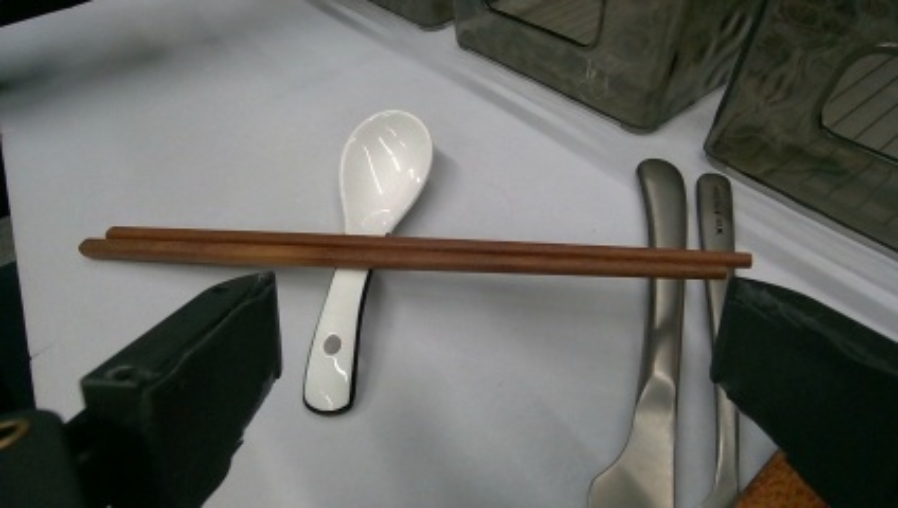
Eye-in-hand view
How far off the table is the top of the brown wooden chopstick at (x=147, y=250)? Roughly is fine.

1 in

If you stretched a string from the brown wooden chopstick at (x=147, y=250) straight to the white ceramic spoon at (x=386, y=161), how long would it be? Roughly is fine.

4 in

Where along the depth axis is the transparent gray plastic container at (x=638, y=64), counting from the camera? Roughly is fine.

8 in

